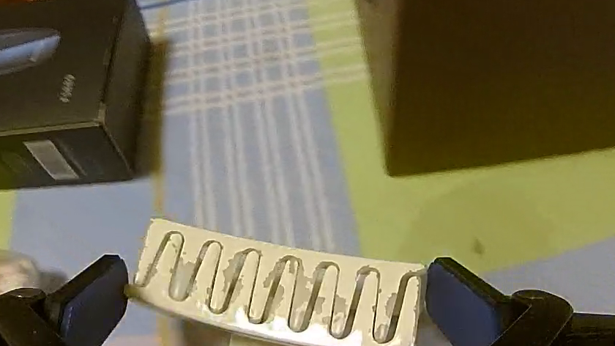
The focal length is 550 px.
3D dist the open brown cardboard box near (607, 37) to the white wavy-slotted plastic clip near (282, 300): 12cm
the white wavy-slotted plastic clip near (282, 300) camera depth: 13cm
